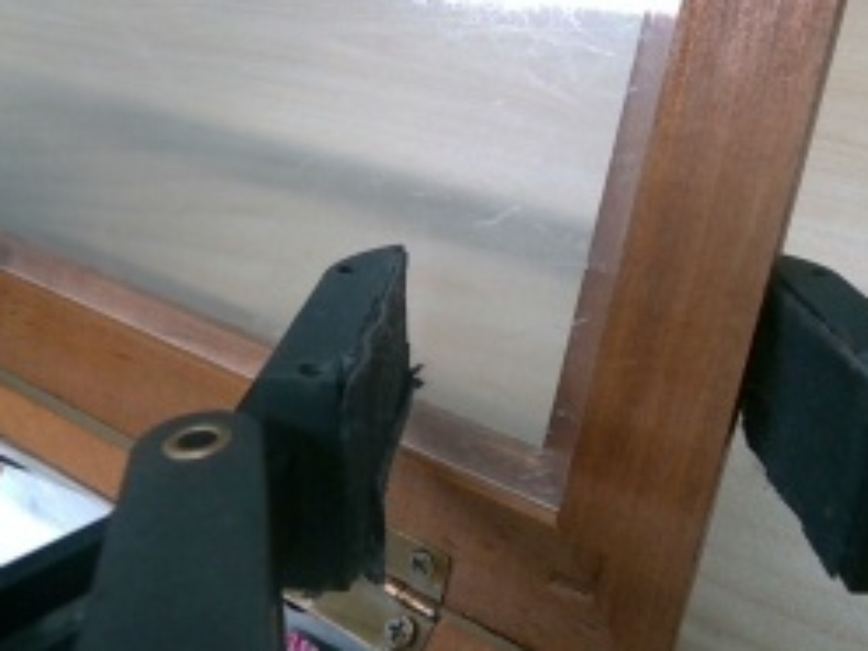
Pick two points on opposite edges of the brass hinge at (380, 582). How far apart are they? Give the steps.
Physical span ≈ 1.3 cm
Endpoints: (350, 633), (407, 537)
Apparent span = √((407 - 350)² + (633 - 537)²) = 112 px
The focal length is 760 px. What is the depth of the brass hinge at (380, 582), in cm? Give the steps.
Depth = focal length · physical span / apparent span = 760 · 1.3 / 112 = 8.8 cm
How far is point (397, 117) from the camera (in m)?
0.237
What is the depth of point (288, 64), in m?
0.263
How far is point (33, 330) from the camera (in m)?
0.146
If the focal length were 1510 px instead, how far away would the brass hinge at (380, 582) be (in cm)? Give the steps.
Depth = focal length · physical span / apparent span = 1510 · 1.3 / 112 = 17.5 cm
